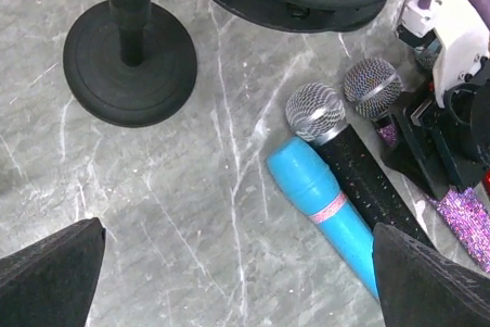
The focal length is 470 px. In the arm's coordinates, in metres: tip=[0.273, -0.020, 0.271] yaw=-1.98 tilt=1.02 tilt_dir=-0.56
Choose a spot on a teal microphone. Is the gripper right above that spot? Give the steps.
Teal microphone: pixel (302, 175)
Where the gripper would land: (177, 233)
Gap right in the image: about 0.099 m
Gap up in the image: about 0.048 m
Image right, in the arm's axes = (cos(yaw), sin(yaw)) = (cos(-1.98), sin(-1.98)) = (-0.398, -0.917)
Image up, in the arm's axes = (-sin(yaw), cos(yaw)) = (0.917, -0.398)
Move = gap right * image right + gap up * image up = 0.099 * (-0.398, -0.917) + 0.048 * (0.917, -0.398) = (0.005, -0.110) m
Target = tip + move = (0.273, -0.020) + (0.005, -0.110) = (0.278, -0.130) m
Length of the move = sqrt(0.005^2 + (-0.110)^2) = 0.110 m
Lined up (within 0.02 m)? 0.110 >= 0.02, so no
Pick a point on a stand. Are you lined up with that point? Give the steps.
Stand: pixel (130, 52)
Where the gripper would land: (177, 233)
Gap right in the image: about -0.044 m
Gap up in the image: about 0.136 m
Image right, in the arm's axes = (cos(yaw), sin(yaw)) = (cos(-1.98), sin(-1.98)) = (-0.398, -0.917)
Image up, in the arm's axes = (-sin(yaw), cos(yaw)) = (0.917, -0.398)
Move = gap right * image right + gap up * image up = -0.044 * (-0.398, -0.917) + 0.136 * (0.917, -0.398) = (0.142, -0.014) m
Target = tip + move = (0.273, -0.020) + (0.142, -0.014) = (0.415, -0.034) m
Length of the move = sqrt(0.142^2 + (-0.014)^2) = 0.143 m
Lined up (within 0.02 m)? 0.143 >= 0.02, so no
